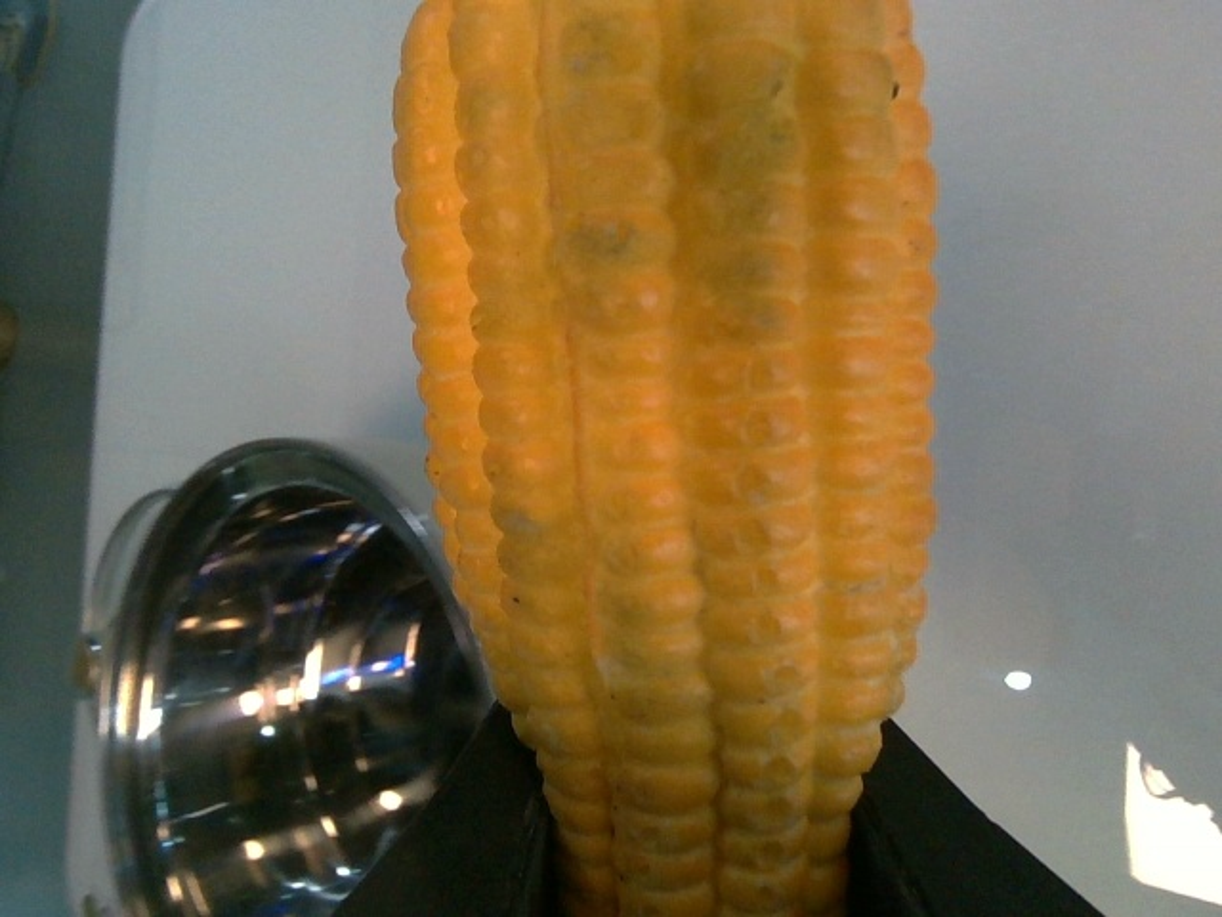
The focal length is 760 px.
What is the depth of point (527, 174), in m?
0.063
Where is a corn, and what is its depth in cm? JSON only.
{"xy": [669, 201], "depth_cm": 6.0}
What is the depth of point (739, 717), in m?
0.063
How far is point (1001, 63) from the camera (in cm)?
29.0
